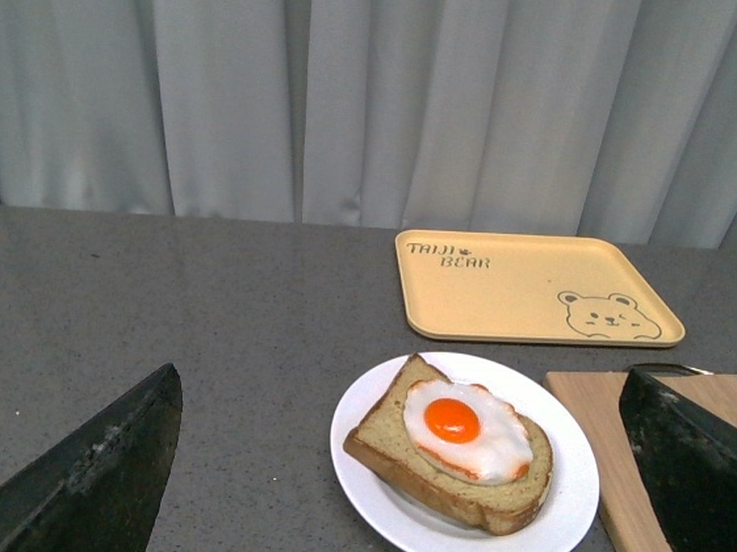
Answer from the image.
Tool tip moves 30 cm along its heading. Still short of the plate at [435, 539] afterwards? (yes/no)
No
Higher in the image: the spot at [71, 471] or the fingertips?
The fingertips
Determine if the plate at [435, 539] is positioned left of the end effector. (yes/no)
No
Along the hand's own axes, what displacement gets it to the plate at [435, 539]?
4.7 cm to the right, 24.0 cm down, 13.3 cm forward
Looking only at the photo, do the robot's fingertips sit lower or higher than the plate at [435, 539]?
Higher
